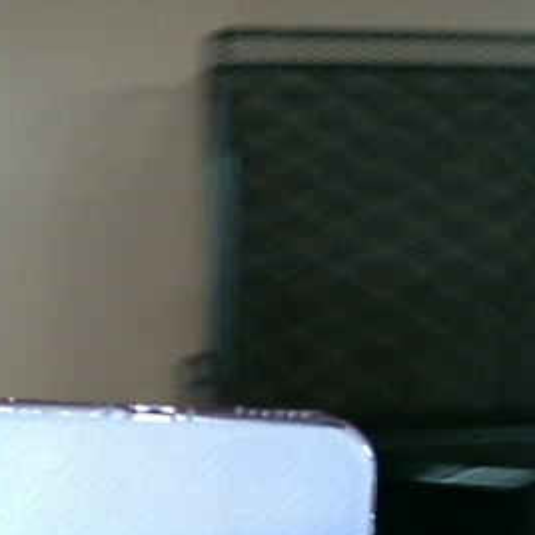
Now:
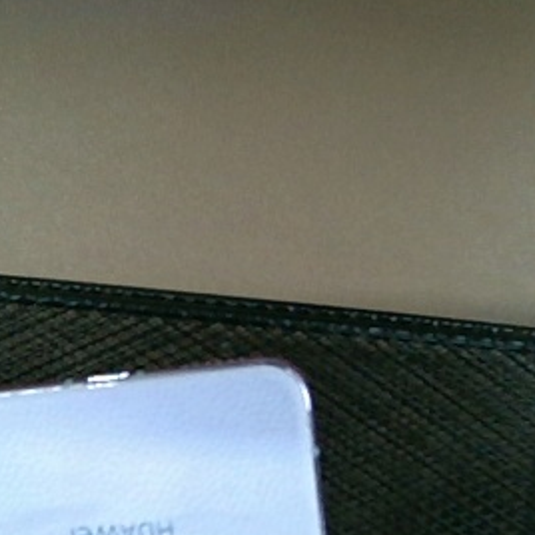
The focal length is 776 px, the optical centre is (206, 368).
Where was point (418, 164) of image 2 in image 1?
out of view
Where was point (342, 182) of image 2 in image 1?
out of view
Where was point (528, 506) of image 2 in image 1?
out of view
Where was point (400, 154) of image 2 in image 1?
out of view
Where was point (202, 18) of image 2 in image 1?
out of view
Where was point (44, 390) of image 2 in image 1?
moved
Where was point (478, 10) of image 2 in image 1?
out of view
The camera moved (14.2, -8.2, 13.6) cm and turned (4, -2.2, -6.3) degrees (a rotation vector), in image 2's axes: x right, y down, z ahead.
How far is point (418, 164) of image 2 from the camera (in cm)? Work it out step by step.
In image 1: out of view, so can't triangulate
Depth: about 22.9 cm
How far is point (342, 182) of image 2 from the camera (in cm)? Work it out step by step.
In image 1: out of view, so can't triangulate
Depth: about 23.0 cm
